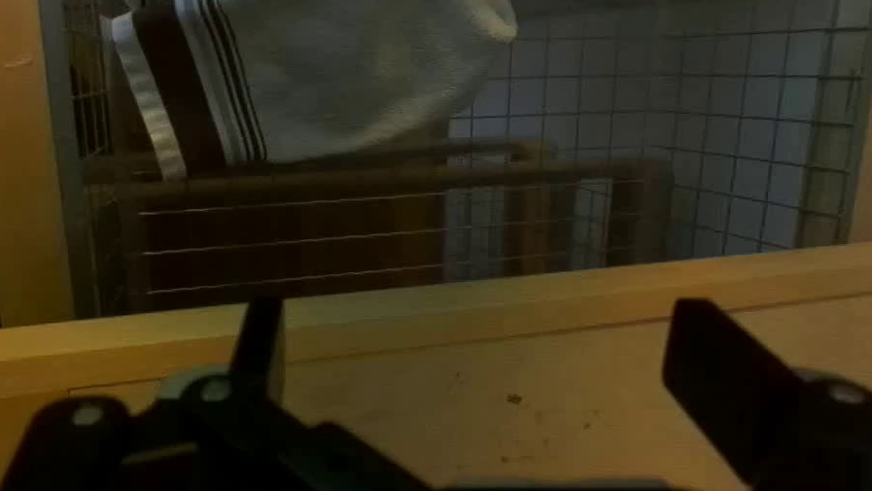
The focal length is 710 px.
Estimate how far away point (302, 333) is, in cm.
28.8
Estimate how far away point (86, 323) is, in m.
0.28
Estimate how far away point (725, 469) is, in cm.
37.1
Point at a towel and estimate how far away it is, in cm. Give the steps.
Pixel: (313, 33)
Edges: (113, 41), (511, 10)
Span in pixels = √((511 - 113)² + (41 - 10)²) = 399 px
Actual span ≈ 29.0 cm
Distance from the camera = focal length · actual span / span in pixels = 710 · 29.0 / 399 = 51.6 cm
